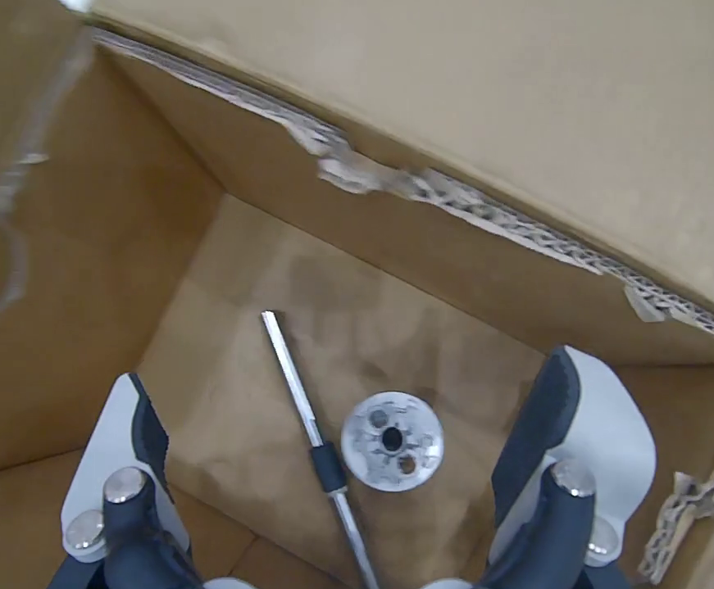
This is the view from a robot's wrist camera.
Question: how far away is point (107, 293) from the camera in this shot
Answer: Roughly 24.4 centimetres.

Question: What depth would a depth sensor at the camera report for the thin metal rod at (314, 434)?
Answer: Maybe 27.3 centimetres.

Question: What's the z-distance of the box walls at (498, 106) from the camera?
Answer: That's 15.5 centimetres.

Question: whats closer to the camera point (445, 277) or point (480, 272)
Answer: Should be point (480, 272).

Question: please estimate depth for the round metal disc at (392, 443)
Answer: It's about 26.4 centimetres away.

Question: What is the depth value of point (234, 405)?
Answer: That's 29.6 centimetres.

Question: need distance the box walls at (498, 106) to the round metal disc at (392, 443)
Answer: About 20.8 centimetres.

